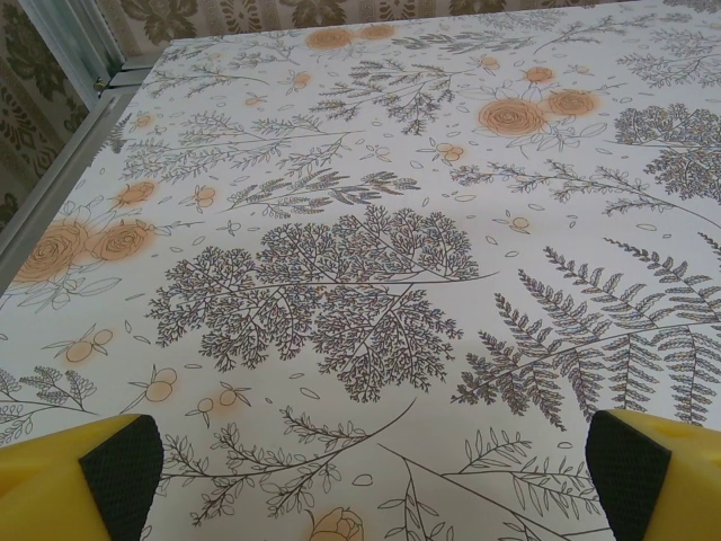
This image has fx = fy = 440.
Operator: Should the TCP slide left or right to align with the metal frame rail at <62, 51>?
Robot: left
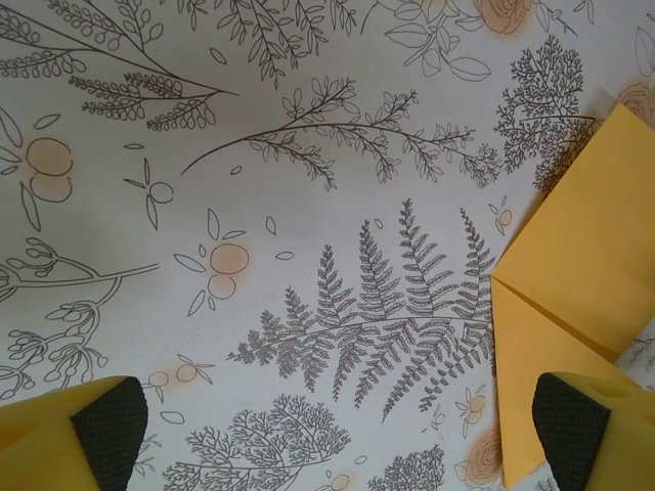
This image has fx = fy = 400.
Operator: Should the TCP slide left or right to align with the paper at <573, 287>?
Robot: right
